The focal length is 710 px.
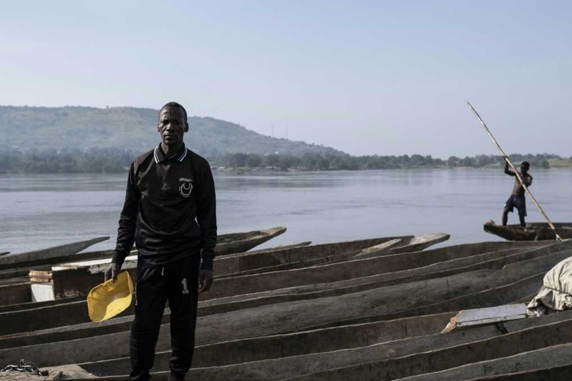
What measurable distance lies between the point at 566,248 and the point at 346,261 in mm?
2666

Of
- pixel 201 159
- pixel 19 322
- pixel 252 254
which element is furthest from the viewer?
pixel 252 254

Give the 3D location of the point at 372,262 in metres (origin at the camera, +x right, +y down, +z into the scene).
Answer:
(0.91, 0.75, 7.45)

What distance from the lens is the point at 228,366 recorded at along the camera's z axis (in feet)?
13.5

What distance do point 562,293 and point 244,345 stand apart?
96.5 inches

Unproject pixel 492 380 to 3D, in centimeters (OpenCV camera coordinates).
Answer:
(113, 104, 390)

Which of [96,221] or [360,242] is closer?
[360,242]

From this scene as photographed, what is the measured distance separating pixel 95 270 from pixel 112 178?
6915cm

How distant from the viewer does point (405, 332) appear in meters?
5.15

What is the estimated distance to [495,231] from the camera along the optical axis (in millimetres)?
13030

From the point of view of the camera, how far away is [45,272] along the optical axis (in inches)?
282

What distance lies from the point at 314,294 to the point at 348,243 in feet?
12.8

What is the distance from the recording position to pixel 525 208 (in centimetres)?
1343

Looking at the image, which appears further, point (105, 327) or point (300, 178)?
point (300, 178)

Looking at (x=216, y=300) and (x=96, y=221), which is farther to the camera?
(x=96, y=221)

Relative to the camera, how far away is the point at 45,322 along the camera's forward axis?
5609 millimetres

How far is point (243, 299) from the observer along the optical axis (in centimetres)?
569

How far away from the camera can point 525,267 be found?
6991 mm

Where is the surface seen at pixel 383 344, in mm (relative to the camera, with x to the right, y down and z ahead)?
(617, 976, 4502)

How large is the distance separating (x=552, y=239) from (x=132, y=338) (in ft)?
31.4

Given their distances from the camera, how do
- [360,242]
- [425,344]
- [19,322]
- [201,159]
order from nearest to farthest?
[201,159]
[425,344]
[19,322]
[360,242]

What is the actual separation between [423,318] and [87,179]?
71.9 meters

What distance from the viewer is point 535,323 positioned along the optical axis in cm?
497
